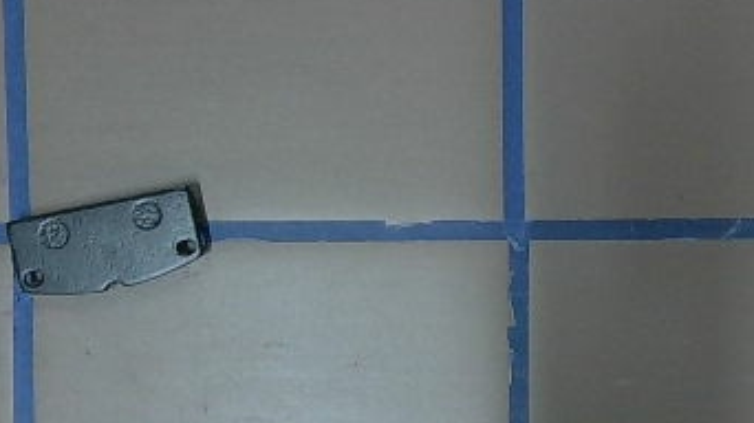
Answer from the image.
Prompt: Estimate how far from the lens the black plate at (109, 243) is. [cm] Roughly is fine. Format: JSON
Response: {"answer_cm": 48}

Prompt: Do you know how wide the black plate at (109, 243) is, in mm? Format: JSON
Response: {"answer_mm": 40}

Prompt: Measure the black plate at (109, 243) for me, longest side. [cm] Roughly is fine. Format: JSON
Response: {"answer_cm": 9}

